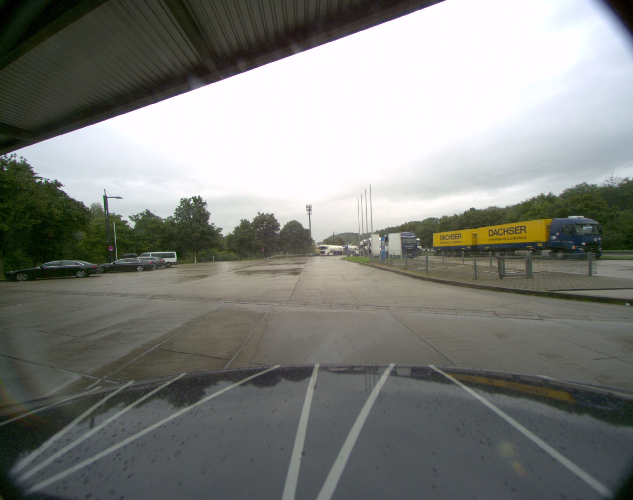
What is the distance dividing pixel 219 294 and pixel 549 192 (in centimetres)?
5514

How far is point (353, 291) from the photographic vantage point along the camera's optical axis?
8.71 meters

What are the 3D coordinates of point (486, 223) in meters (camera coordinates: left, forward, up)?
(-35.64, 46.89, 6.10)

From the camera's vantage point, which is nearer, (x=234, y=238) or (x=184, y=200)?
(x=184, y=200)

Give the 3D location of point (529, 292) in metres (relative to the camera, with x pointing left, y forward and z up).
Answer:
(-6.69, 7.02, -1.26)

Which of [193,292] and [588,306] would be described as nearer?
[588,306]

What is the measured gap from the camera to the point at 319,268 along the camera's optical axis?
1969 cm

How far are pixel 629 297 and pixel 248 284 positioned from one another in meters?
13.2

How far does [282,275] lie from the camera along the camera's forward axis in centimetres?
1533

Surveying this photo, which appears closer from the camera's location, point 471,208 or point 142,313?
point 142,313

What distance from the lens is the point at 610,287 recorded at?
7.09 m

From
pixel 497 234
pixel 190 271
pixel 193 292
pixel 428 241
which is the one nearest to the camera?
pixel 193 292

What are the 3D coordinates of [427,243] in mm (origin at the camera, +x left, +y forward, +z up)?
(-33261, 67288, 2600)

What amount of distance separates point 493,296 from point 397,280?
15.0ft

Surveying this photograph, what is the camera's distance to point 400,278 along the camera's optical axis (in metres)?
12.2

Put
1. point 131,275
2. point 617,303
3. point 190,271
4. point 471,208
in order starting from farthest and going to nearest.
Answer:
point 471,208 > point 190,271 > point 131,275 > point 617,303

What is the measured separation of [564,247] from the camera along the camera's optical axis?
66.2 ft

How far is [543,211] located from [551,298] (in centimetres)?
4406

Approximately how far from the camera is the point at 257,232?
5787cm

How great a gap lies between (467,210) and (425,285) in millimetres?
56902

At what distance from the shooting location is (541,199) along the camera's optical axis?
39.2 meters

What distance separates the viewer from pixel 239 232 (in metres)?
54.9

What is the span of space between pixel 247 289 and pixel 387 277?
758 centimetres
